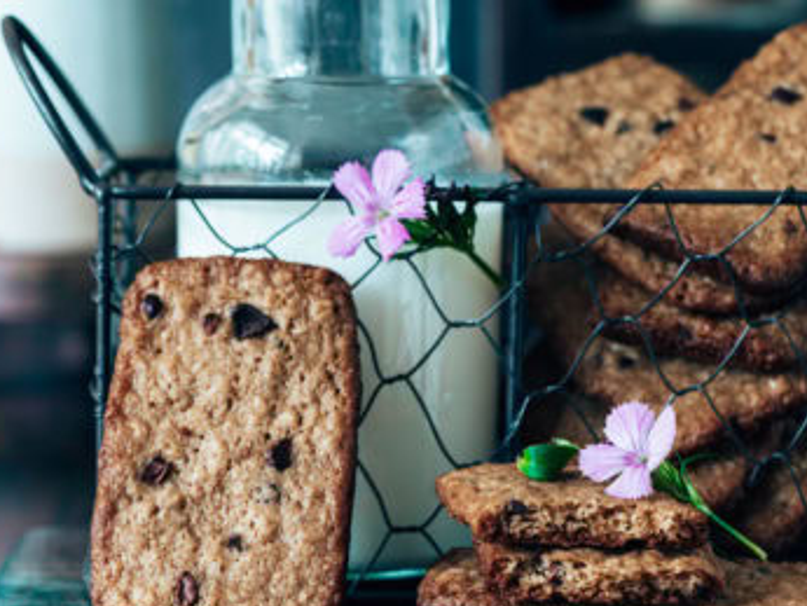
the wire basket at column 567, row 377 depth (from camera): 47 centimetres
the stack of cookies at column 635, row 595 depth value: 42 centimetres
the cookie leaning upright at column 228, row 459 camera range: 44 centimetres
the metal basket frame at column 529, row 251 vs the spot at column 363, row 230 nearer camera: the spot at column 363, row 230
